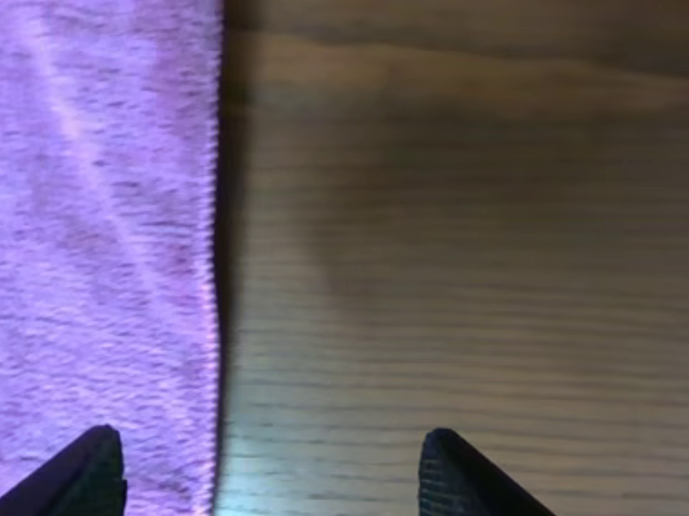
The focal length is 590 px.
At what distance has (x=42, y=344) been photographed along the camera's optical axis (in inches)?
6.31

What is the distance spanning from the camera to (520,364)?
6.80 inches

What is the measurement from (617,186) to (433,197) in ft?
0.163

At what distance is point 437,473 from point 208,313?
3.56 inches

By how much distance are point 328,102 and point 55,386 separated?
0.112 m

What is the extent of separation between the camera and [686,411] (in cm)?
17.6

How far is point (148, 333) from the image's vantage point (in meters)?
0.163

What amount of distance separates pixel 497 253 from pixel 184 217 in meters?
0.087

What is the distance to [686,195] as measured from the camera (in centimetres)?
17.3

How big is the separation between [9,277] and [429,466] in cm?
13.1

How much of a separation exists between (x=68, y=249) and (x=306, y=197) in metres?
0.070

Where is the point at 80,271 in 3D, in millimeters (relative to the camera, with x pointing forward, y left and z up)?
(160, 75, -4)

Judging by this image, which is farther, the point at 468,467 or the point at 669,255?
the point at 669,255

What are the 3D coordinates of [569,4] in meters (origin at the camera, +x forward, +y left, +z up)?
(0.168, -0.060, 0.069)

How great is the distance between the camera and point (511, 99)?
0.553ft

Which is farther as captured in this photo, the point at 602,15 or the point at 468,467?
the point at 602,15

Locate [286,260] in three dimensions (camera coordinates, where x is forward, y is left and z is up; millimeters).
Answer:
(167, 17, -1)

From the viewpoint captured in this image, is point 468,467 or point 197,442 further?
point 197,442

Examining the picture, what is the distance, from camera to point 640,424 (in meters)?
0.176

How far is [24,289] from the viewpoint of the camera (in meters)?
0.159

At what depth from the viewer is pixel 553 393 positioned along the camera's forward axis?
0.570 ft
